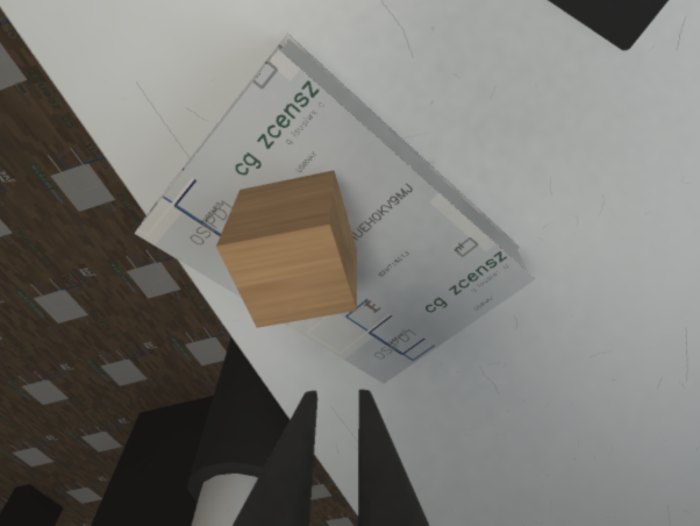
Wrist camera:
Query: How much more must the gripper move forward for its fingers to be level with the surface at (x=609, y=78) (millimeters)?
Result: Close to 149 millimeters.
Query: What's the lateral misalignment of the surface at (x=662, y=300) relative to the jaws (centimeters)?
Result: 21.5 centimeters to the right, more or less.
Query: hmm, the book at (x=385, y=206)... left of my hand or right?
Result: I'd say right.
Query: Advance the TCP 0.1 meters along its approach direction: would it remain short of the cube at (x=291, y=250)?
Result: nope
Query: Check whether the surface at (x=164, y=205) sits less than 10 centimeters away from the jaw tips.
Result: nope
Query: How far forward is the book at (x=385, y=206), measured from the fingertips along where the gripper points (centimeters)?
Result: Close to 11.6 centimeters.
